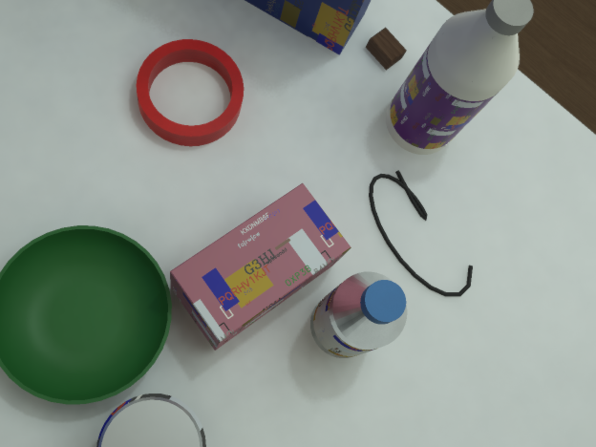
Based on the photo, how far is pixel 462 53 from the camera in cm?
52.7

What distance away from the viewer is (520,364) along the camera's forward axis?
633 mm

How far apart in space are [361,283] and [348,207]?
0.143m

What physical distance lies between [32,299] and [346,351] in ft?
0.859

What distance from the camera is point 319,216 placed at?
563 millimetres

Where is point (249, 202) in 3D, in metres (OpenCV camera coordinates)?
(-0.044, -0.020, 0.632)

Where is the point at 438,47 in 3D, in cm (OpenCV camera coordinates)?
(11.0, -13.8, 54.3)

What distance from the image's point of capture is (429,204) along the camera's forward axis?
2.166 ft

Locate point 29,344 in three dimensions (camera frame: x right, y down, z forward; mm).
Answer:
(-218, 98, 559)

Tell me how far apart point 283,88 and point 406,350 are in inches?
10.69

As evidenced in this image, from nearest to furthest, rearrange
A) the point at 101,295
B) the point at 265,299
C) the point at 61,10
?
the point at 265,299 → the point at 101,295 → the point at 61,10

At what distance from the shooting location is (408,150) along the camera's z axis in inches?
26.37

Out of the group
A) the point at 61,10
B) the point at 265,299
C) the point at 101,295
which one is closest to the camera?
the point at 265,299

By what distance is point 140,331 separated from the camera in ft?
1.891

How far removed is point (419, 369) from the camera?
0.616 metres

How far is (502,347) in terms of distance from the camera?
63.4 centimetres

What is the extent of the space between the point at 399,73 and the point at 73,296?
0.377 metres

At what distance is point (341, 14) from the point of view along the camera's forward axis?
0.629 meters

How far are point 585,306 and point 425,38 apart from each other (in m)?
0.306

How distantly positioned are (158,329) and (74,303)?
76mm

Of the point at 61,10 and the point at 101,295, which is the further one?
the point at 61,10
